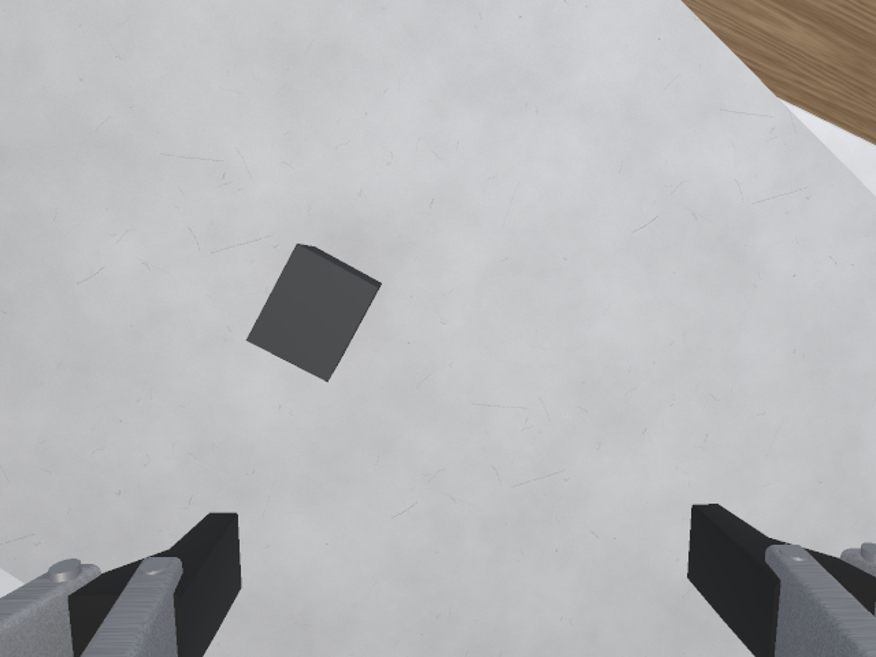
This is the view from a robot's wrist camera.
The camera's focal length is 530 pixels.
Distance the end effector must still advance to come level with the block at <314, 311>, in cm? 11.3 centimetres
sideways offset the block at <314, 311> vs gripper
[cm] left: 5.5 centimetres
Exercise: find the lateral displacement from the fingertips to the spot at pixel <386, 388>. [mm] left: 28 millimetres
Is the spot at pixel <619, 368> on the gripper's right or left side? right
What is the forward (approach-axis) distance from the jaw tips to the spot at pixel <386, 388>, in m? 0.164 metres
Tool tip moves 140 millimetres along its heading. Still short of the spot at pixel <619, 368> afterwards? yep
